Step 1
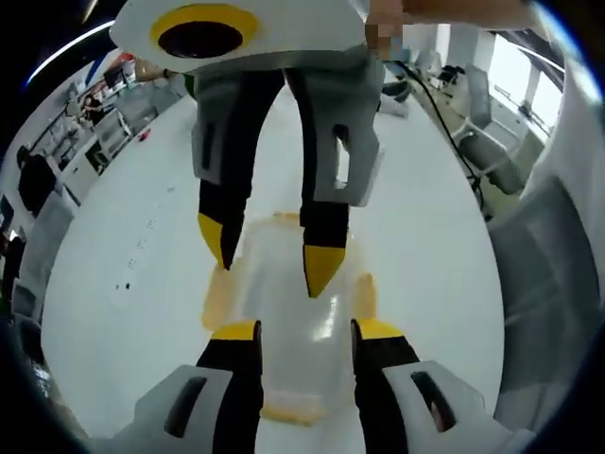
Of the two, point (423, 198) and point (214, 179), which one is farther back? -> Point (423, 198)
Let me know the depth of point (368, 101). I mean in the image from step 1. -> 6.4 centimeters
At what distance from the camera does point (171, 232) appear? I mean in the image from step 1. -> 28.0 centimeters
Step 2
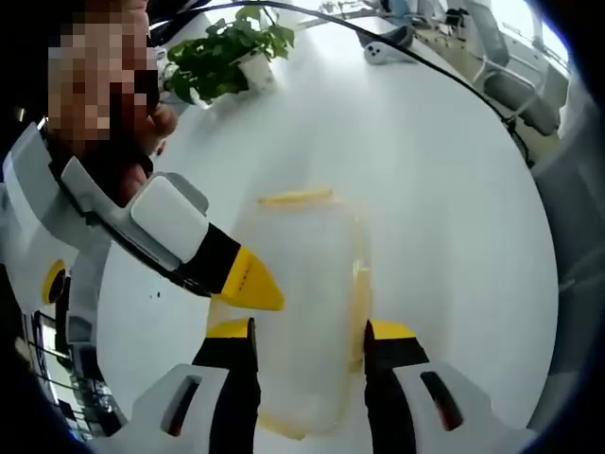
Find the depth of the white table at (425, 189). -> 19.2 centimeters
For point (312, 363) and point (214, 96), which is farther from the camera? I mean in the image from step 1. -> Point (312, 363)
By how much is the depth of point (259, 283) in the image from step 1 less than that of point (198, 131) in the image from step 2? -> 29.1 centimeters
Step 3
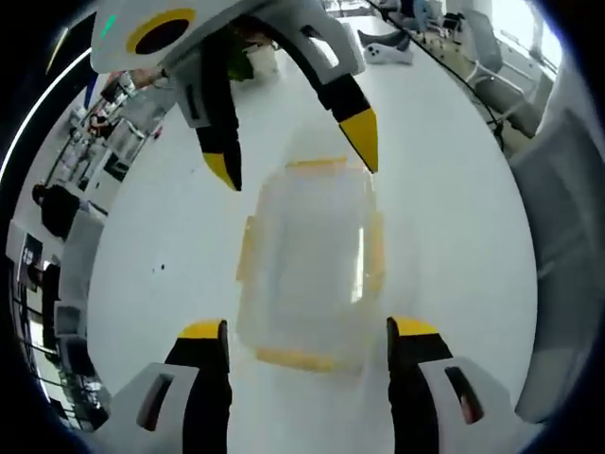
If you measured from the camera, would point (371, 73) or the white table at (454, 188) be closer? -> The white table at (454, 188)
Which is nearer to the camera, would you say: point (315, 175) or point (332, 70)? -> Point (332, 70)
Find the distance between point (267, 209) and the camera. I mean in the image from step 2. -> 25.9 centimeters
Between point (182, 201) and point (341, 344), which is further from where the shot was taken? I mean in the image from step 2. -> Point (341, 344)
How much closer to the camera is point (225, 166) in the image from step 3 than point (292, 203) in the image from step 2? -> 8.8 centimeters
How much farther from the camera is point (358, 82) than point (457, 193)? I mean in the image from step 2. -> 15.3 centimeters
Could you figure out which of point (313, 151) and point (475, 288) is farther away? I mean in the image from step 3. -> Point (313, 151)
